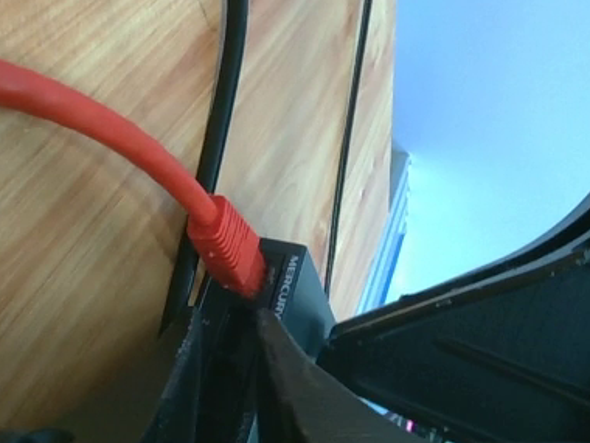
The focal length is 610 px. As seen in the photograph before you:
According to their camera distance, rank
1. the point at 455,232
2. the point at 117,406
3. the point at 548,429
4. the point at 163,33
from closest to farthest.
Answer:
the point at 117,406 → the point at 163,33 → the point at 548,429 → the point at 455,232

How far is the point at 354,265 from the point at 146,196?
0.847 ft

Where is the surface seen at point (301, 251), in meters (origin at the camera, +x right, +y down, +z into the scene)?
(0.001, 0.008, 0.162)

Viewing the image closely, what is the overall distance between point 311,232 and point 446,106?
0.254 meters

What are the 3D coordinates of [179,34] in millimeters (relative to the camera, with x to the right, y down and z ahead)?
(-25, -41, 131)

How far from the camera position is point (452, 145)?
50.2 cm

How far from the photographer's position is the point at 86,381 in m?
0.117

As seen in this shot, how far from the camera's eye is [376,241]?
0.440 meters

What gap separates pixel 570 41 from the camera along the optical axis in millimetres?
417

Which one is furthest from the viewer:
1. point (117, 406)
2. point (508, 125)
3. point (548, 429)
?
point (508, 125)

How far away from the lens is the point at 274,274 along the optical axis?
0.159m

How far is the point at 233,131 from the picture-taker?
0.552 feet

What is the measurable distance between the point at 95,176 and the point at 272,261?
0.062 m

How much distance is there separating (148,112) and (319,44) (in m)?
0.122

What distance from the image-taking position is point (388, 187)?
489mm

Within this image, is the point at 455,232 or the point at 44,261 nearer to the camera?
the point at 44,261

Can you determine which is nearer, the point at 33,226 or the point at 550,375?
the point at 33,226

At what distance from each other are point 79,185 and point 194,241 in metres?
0.033

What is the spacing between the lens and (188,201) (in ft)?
0.401

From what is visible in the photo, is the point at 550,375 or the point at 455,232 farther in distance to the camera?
the point at 455,232

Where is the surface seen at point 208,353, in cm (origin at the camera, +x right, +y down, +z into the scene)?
(-2.2, 3.3, 15.0)

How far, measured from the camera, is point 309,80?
227mm

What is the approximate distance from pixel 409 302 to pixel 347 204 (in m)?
0.147
